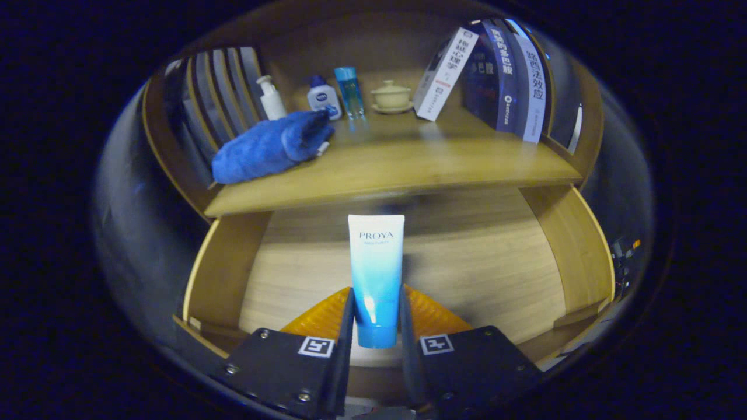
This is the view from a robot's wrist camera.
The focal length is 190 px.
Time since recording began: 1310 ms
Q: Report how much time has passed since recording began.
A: 1310 ms
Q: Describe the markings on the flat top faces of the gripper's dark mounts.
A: Each mount has a square black-and-white marker on it.
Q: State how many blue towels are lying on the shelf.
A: There is one blue towel on the shelf.
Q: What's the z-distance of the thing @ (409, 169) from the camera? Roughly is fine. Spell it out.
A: Nineteen centimetres.
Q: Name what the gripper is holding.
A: A blue and white PROYA tube
